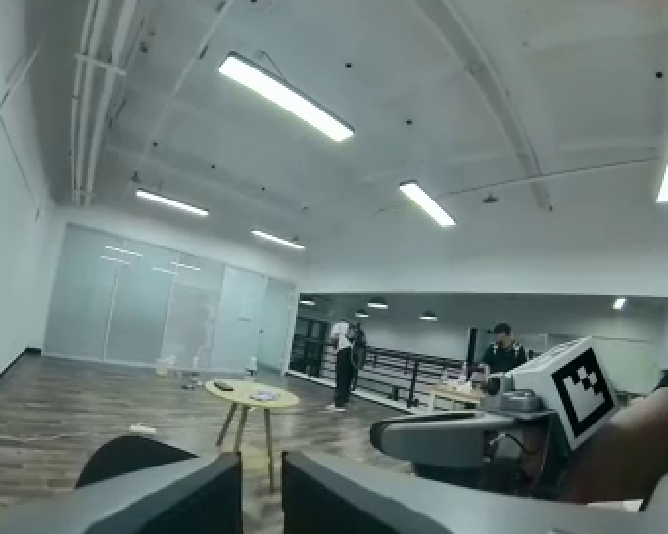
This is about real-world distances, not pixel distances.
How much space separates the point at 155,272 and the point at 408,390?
4.928 meters

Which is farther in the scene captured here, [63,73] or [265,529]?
[63,73]

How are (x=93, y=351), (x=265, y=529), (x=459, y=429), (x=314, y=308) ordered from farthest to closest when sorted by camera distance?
(x=314, y=308), (x=93, y=351), (x=265, y=529), (x=459, y=429)

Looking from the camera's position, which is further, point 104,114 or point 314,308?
point 314,308

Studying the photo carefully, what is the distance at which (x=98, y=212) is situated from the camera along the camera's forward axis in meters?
4.027

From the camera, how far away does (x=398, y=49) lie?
7.741 feet

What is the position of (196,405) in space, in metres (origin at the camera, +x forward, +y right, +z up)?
(3.054, -1.616, -1.690)

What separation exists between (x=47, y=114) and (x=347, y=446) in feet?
14.653

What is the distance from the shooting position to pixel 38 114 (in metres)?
1.607

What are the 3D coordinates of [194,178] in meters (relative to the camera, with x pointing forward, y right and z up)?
(4.535, -2.245, 1.543)

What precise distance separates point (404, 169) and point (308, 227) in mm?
2671

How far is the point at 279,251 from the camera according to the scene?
636.0 centimetres

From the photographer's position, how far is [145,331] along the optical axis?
4376mm

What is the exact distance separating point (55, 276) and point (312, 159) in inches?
175.84

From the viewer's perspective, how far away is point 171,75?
2.661 meters

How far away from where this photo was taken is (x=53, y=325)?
329.4 cm

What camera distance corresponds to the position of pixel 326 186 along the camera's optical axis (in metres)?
4.928

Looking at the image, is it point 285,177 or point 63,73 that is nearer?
point 63,73

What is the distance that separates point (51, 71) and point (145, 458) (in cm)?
297.2

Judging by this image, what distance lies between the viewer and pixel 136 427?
196.8 centimetres

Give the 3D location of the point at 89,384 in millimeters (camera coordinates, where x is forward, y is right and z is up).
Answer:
(2608, -2933, -1396)

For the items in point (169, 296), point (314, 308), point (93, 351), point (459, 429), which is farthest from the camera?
point (314, 308)

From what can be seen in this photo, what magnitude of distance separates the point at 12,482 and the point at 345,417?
3.756 metres
